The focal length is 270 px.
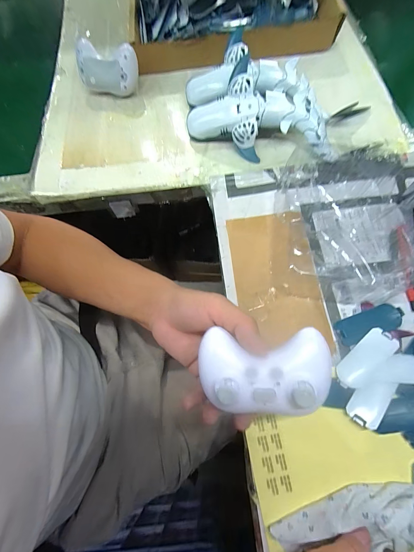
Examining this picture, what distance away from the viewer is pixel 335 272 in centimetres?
35.7

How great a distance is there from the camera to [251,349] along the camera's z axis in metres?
0.23

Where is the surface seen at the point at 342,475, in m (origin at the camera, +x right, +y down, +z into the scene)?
(0.144, 0.212, 0.282)

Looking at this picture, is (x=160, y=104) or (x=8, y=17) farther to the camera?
(x=8, y=17)

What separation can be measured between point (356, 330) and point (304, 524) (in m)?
0.21

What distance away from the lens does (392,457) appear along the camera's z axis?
286 mm

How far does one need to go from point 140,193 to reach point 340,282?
33.5 cm

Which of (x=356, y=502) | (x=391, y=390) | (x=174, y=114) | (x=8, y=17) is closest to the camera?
(x=356, y=502)

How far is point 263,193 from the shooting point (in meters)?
0.41

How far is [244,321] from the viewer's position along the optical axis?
0.24 meters

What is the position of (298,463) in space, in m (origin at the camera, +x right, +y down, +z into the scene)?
(0.099, 0.203, 0.287)

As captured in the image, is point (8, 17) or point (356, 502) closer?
point (356, 502)

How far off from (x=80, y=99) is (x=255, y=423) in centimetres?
62.7

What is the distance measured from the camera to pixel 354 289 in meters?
0.35

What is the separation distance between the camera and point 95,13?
2.345ft

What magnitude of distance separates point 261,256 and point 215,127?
22.0 centimetres

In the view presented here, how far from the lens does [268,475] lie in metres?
0.29

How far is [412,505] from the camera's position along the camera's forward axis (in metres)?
0.26

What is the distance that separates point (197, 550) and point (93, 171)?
2.485ft

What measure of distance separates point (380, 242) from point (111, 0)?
0.90 meters

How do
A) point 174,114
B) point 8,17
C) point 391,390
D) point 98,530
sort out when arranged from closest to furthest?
1. point 391,390
2. point 98,530
3. point 174,114
4. point 8,17

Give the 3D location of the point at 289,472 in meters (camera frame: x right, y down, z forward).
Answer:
(0.089, 0.212, 0.285)
